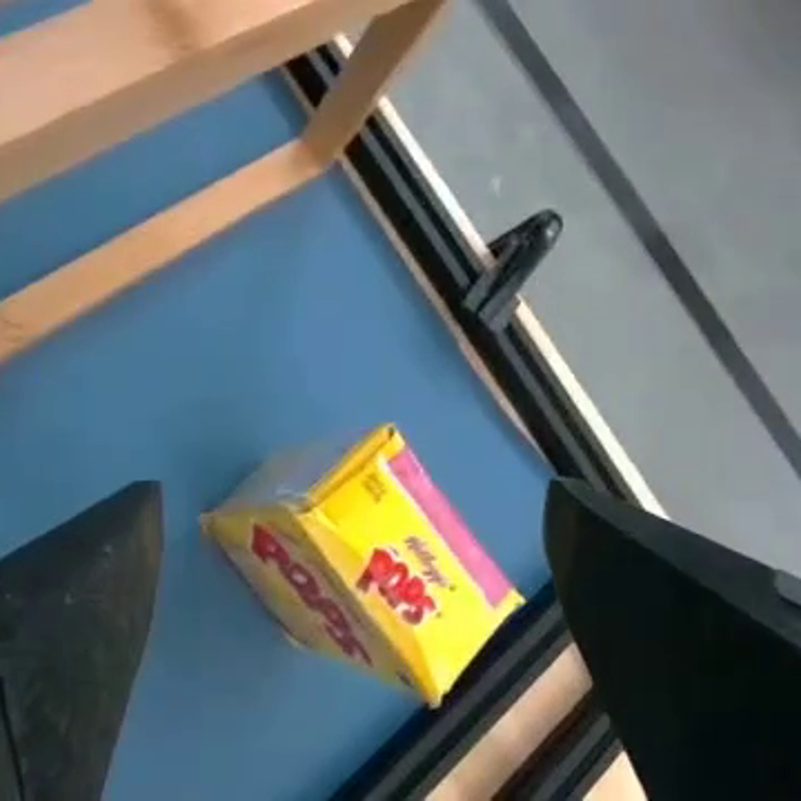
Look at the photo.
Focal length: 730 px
- the small yellow cereal box near column 361, row 572 vertical alignment error from the tool axis, hand camera (cm): down: 6.2
- forward reach from fingertips to the small yellow cereal box near column 361, row 572 (cm): 7.5
